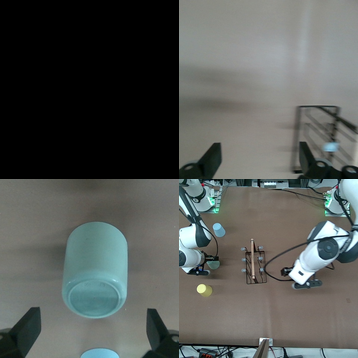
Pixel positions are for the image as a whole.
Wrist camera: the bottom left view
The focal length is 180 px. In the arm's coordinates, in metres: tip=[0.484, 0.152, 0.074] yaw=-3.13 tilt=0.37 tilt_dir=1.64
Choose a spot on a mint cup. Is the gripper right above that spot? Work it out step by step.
Mint cup: pixel (95, 274)
Where the gripper would land: (95, 312)
Gap right in the picture ≈ 0.002 m
Gap up in the picture ≈ 0.044 m
Picture right, in the arm's axes = (cos(yaw), sin(yaw)) = (cos(-3.13), sin(-3.13)) = (-1.000, -0.012)
Picture up, in the arm's axes = (-sin(yaw), cos(yaw)) = (0.012, -1.000)
Move = gap right × picture right + gap up × picture up = 0.002 × (-1.000, -0.012) + 0.044 × (0.012, -1.000) = (-0.001, -0.044) m
Goal = tip + move = (0.484, 0.152) + (-0.001, -0.044) = (0.483, 0.108) m
Distance to move = √((-0.001)² + (-0.044)²) = 0.044 m
Lined up (within 0.02 m)? 0.044 ≥ 0.02, so no
